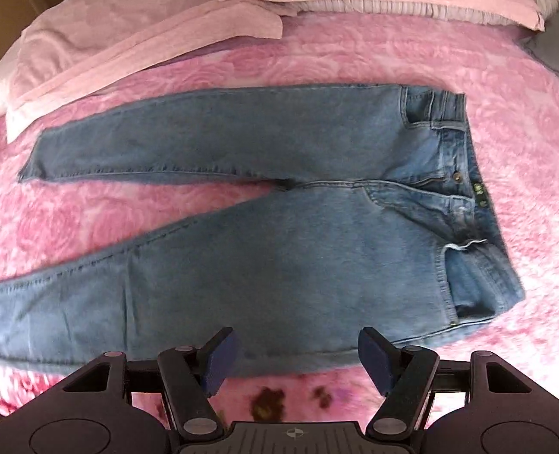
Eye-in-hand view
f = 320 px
(1) How far apart are the surface at <137, 73> and the surface at <323, 292> in real space, point to point?
a. 31.6 cm
b. 45.7 cm
c. 66.0 cm
d. 21.9 cm
Solution: c.
(2) how far is the surface at <265, 61> from the surface at <385, 199> in real life
a. 20.5 cm
b. 28.8 cm
c. 40.4 cm
Solution: c.
(3) So is the surface at <265, 61> further from the camera than 90 cm, would you say?
a. Yes
b. No
Solution: b.
